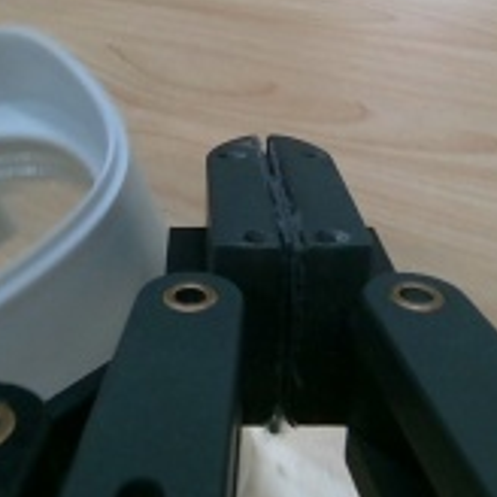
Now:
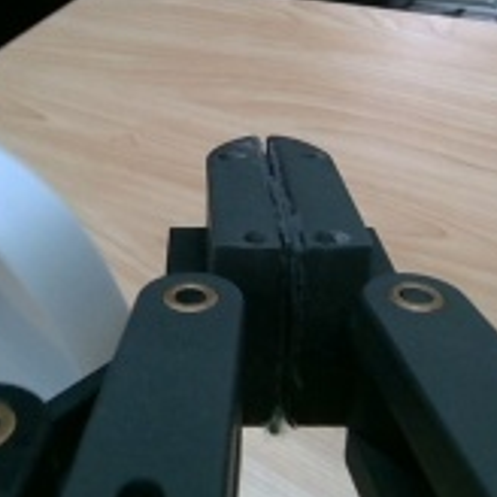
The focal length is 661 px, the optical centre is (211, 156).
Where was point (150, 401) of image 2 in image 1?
on the gripper
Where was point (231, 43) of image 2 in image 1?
out of view
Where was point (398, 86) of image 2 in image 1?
out of view
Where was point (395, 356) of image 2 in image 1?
on the gripper
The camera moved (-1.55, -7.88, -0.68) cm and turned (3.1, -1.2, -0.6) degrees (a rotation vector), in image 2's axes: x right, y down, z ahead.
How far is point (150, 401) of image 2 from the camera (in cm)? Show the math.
In image 1: it moves with the camera, so can't triangulate
Depth by eye ≈ 5.7 cm
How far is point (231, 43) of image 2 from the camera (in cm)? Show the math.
In image 1: out of view, so can't triangulate
Depth by eye ≈ 47.0 cm
